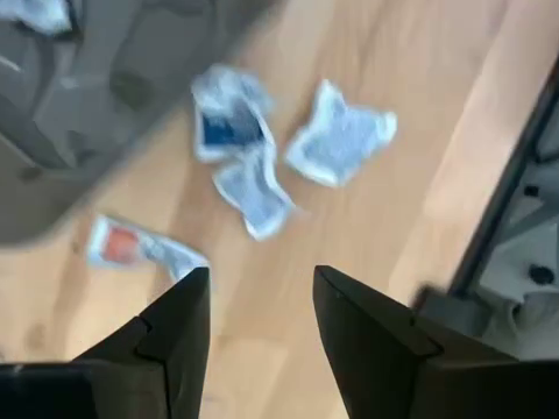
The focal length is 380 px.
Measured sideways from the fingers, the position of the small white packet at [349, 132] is 5.6 cm to the right.
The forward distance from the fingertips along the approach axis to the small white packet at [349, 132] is 10.7 cm.
